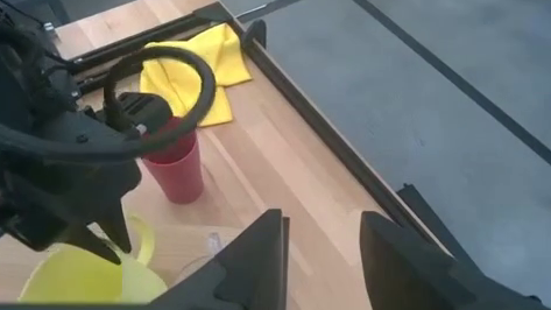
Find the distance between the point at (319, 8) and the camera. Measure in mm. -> 2382 mm
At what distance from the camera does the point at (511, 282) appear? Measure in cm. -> 147.4 cm
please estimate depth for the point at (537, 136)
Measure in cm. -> 189.2 cm
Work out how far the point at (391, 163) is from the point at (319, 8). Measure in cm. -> 116.5 cm
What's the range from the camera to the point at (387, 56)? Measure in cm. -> 216.6 cm
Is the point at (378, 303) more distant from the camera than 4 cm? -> yes
